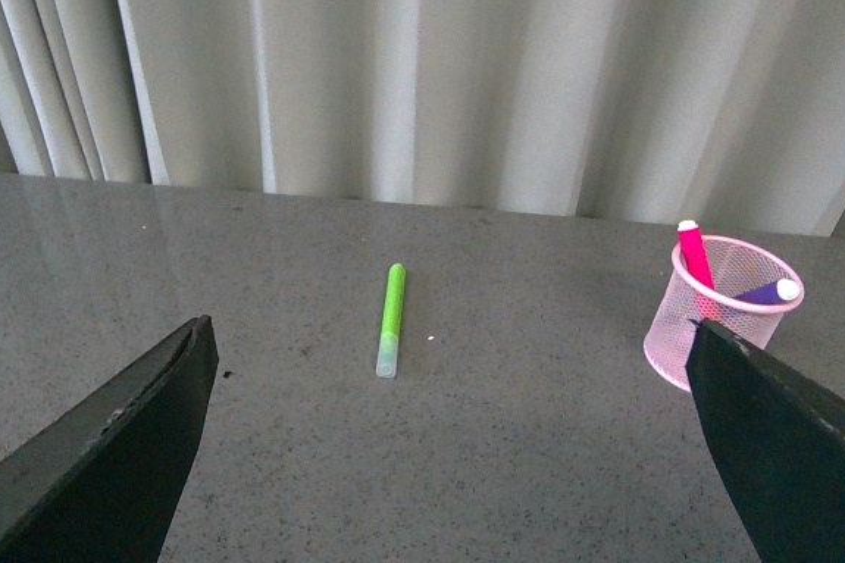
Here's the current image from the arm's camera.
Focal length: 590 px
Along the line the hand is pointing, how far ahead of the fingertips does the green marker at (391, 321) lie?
30.9 centimetres
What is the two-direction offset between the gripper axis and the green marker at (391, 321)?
1.0 centimetres left / 25.3 centimetres down
